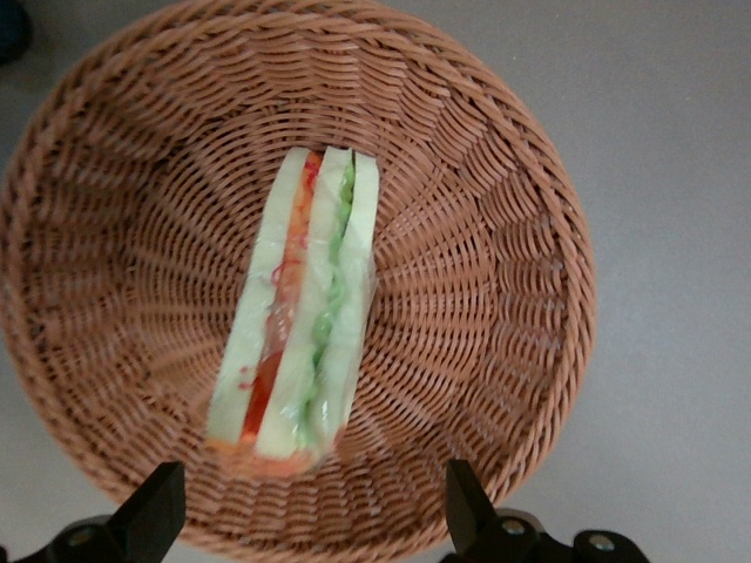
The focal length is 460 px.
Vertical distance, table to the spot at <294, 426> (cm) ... 13
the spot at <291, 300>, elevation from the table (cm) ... 9
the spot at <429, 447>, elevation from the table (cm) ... 2
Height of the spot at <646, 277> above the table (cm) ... 0
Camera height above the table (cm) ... 26
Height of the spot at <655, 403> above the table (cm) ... 0
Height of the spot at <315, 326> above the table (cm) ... 10
